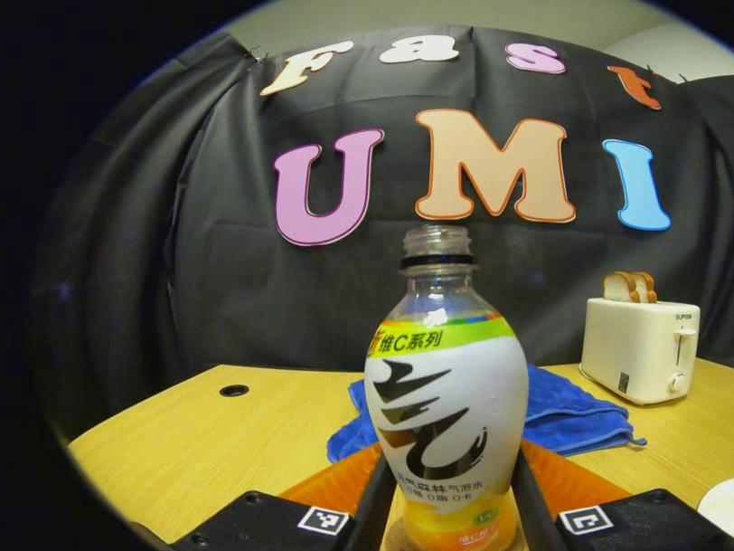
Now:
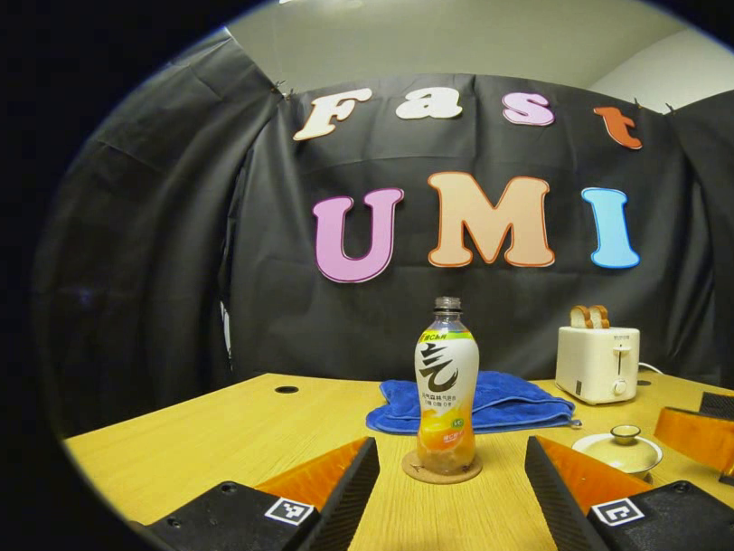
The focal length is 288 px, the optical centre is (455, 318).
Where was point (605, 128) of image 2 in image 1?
[621, 84]
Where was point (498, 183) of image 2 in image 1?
[504, 124]
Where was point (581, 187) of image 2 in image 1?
[602, 138]
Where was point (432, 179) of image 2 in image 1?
[421, 116]
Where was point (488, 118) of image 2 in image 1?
[489, 63]
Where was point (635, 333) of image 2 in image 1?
[695, 311]
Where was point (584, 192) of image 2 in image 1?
[605, 143]
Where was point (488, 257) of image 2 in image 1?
[494, 208]
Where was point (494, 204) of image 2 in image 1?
[500, 146]
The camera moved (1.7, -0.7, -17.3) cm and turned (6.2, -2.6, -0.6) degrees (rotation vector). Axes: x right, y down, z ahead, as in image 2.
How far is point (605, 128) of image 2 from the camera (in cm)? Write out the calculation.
Match in image 1: (621, 84)
Lens distortion: too large to triangulate
Depth by eye ≈ 73.3 cm
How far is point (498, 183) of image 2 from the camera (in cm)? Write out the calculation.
Match in image 1: (504, 124)
Lens distortion: too large to triangulate
Depth by eye ≈ 72.8 cm
